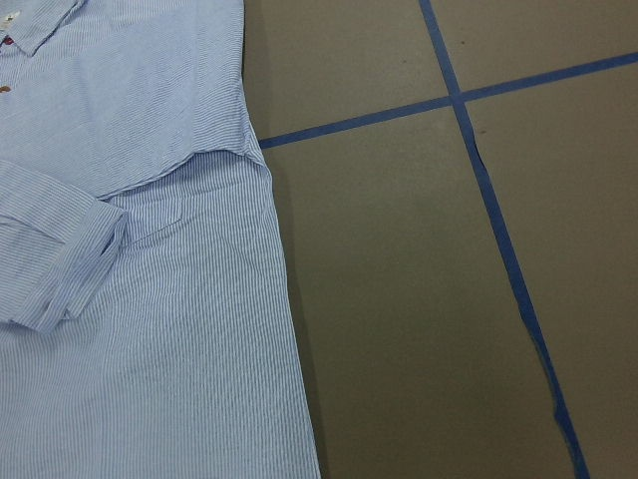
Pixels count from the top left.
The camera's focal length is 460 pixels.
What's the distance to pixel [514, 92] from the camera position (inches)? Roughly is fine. about 15 in
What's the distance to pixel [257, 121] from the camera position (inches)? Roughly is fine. about 16 in
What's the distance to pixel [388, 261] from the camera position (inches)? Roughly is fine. about 14 in
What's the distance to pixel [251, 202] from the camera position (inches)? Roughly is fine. about 15 in
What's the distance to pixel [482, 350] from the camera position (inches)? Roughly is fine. about 12 in
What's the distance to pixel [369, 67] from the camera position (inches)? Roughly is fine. about 16 in
